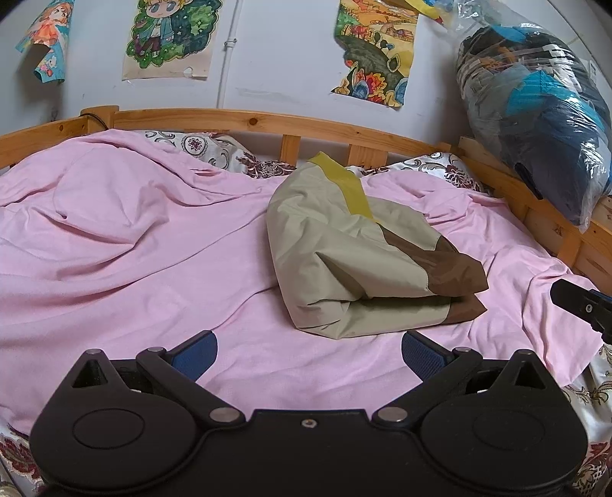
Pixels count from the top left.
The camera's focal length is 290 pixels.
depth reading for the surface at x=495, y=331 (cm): 34.8
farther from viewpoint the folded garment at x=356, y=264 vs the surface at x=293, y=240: surface at x=293, y=240
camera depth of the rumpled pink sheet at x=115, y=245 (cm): 29.8
